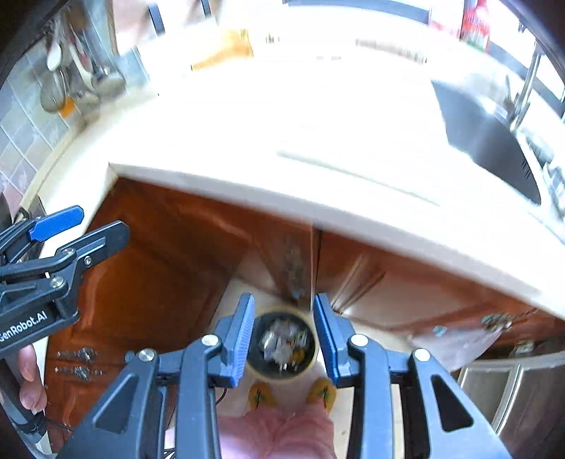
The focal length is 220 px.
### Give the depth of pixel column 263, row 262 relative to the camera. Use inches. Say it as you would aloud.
Sixteen inches

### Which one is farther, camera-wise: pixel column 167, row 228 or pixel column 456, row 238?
Pixel column 167, row 228

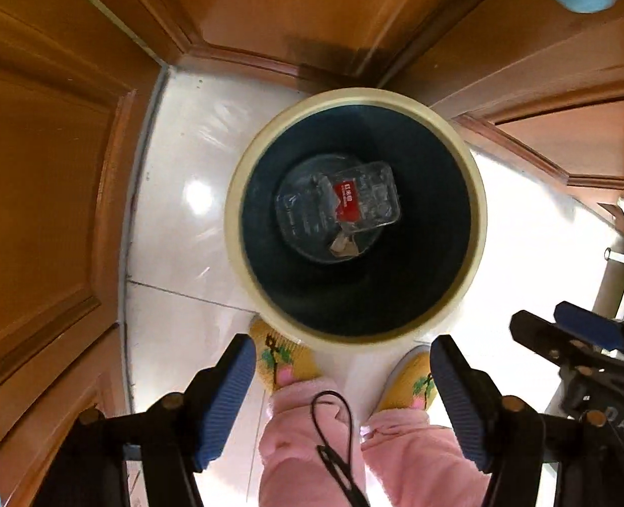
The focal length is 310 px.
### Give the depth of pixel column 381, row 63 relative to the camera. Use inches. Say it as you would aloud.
Ten inches

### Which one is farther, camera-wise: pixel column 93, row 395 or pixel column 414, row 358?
Pixel column 414, row 358

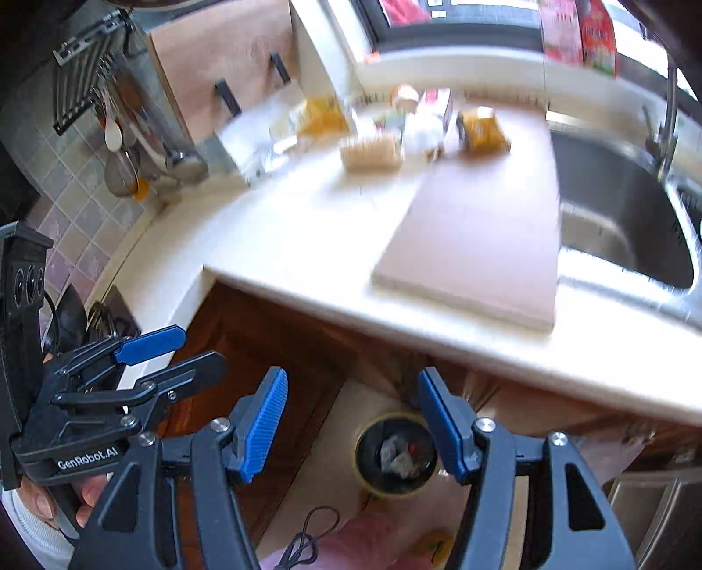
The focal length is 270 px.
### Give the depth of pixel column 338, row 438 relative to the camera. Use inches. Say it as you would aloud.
Thirty-six inches

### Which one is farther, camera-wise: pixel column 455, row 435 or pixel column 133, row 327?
Pixel column 133, row 327

